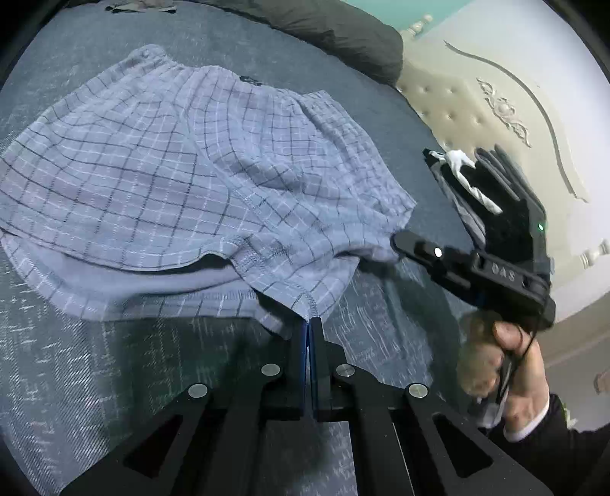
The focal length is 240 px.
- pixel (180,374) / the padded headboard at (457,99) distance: 119.8 centimeters
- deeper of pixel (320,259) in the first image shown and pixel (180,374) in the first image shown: Pixel (320,259) in the first image shown
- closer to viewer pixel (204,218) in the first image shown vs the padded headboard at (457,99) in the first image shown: Pixel (204,218) in the first image shown
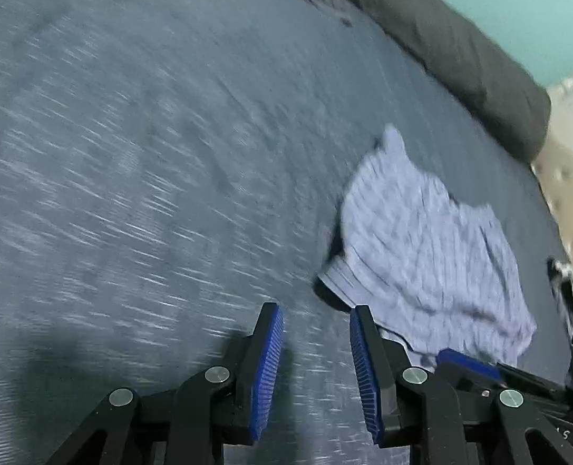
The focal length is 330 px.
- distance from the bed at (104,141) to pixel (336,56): 36.4 centimeters
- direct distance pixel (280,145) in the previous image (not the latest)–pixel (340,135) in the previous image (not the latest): 9.9 centimeters
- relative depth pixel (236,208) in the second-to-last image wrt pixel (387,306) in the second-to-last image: -7.0 centimeters
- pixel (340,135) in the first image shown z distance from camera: 25.4 centimeters
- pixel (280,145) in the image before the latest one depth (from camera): 19.5 centimeters
